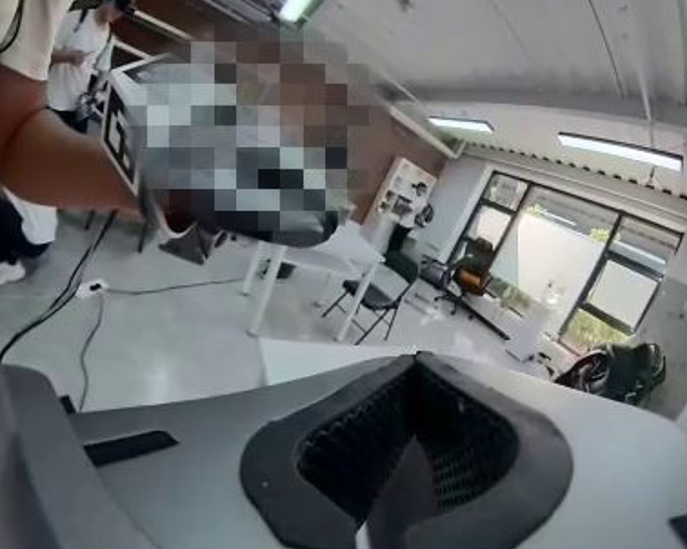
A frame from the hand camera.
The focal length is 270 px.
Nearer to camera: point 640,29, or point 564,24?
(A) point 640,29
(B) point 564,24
A
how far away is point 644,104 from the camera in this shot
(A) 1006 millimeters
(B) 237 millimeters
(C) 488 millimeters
A
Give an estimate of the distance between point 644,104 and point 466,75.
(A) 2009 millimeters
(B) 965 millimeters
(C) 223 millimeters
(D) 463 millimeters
A
